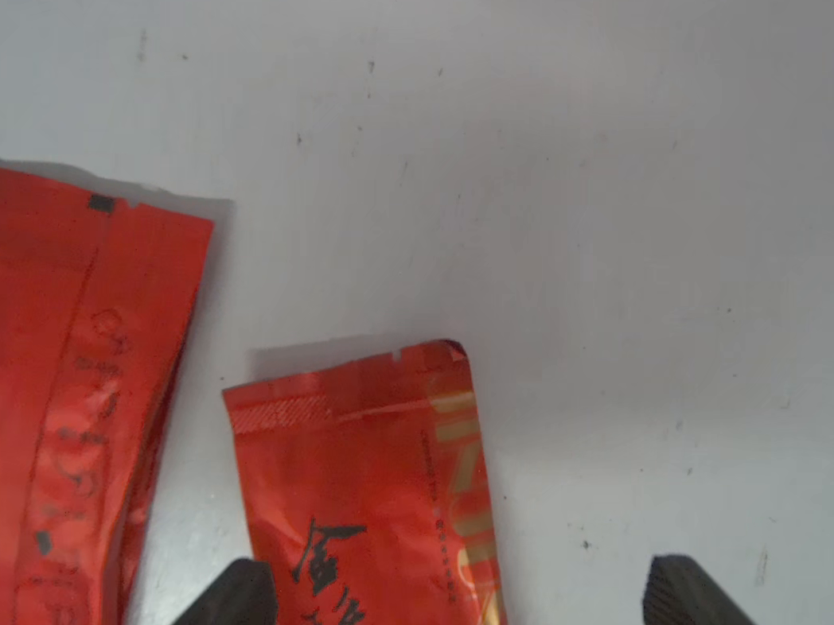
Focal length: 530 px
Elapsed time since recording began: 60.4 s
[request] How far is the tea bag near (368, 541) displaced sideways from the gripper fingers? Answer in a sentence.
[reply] Centering the tool tip on the tea bag near (368, 541) calls for a sideways translation of 0.5 inches to the left.
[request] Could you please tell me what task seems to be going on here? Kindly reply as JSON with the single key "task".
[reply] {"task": "picking up or sorting small packets from a flat surface"}
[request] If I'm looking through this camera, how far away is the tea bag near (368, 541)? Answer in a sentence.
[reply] The depth at the tea bag near (368, 541) is 4.8 inches.
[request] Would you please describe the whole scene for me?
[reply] Two shiny red packets lie on a pale, speckled surface, one at the left edge and the other near the bottom centre. The packet near the centre has dark brush-style characters and gold lettering. Two dark gripper tips are visible along the bottom edge of the view.
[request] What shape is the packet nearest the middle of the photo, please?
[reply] Roughly rectangular
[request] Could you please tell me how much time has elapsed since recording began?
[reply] 60.4 seconds
